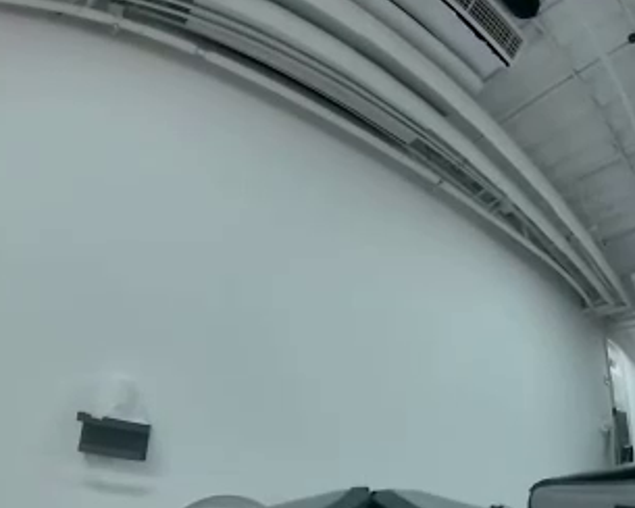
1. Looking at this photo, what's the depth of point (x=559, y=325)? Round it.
217 cm
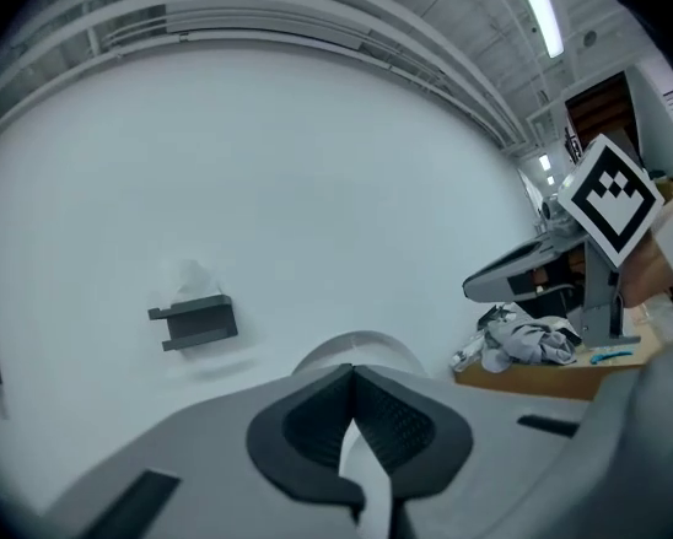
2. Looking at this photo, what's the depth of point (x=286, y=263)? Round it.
52 cm
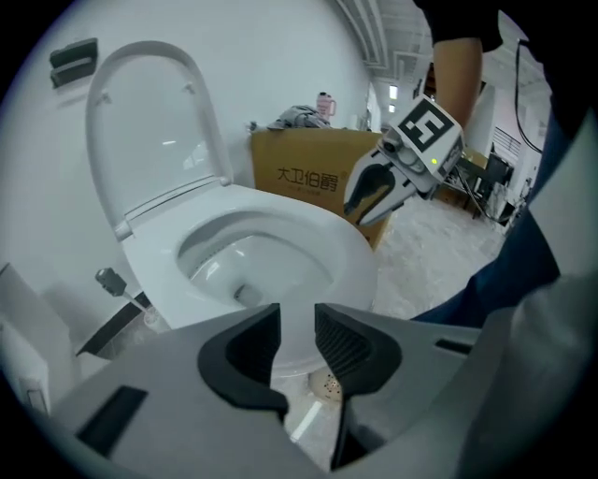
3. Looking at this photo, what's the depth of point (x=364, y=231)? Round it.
63 cm
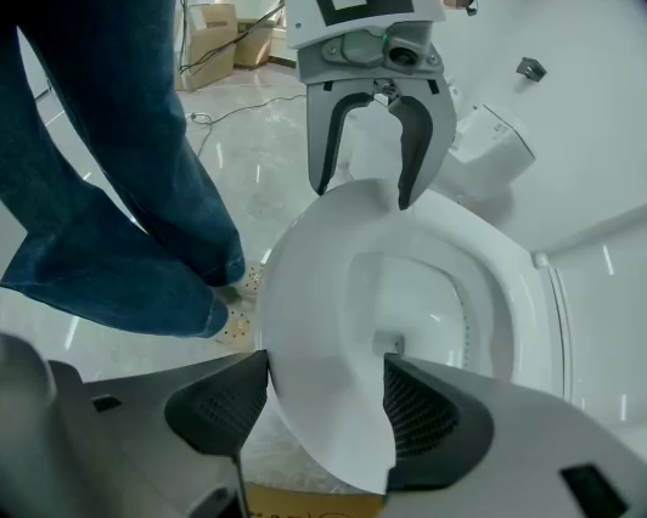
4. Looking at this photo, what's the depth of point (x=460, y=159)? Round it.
52 cm
